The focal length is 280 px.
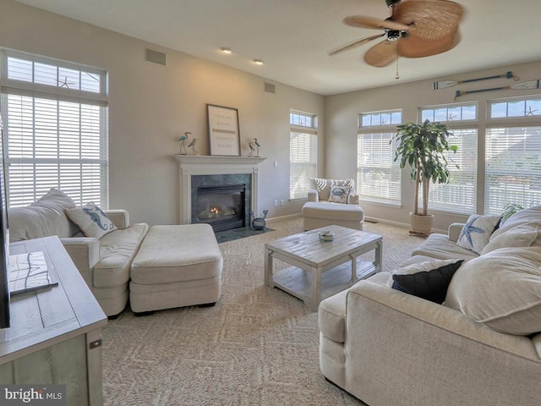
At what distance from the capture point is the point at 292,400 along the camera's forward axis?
1458mm

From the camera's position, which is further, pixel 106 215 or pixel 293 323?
pixel 106 215

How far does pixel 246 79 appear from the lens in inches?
197

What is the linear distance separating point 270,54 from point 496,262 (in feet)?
13.1

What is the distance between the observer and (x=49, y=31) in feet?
10.1

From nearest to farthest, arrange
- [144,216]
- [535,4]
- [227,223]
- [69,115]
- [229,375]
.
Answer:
1. [229,375]
2. [535,4]
3. [69,115]
4. [144,216]
5. [227,223]

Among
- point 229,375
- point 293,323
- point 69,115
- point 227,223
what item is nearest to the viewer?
point 229,375

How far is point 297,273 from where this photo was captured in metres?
3.01

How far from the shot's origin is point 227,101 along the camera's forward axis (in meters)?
4.77

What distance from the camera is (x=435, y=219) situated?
521 cm

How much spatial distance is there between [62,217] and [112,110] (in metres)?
1.68

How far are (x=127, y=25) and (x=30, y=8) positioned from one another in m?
0.92

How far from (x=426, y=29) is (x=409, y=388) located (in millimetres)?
2941

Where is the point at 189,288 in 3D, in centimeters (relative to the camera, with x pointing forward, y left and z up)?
(229, 67, -71)

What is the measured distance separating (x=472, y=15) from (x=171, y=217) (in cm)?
447

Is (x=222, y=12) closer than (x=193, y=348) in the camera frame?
No

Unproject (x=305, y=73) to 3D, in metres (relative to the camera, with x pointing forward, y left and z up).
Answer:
(4.95, -0.63, 2.33)

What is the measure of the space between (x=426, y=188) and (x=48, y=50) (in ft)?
18.6

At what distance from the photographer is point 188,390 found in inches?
59.8

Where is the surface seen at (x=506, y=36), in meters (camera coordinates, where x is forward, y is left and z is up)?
(3.36, -2.88, 2.02)

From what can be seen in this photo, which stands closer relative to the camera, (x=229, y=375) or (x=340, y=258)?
(x=229, y=375)

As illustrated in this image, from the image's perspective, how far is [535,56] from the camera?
3.96 m

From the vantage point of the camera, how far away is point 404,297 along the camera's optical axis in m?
1.23
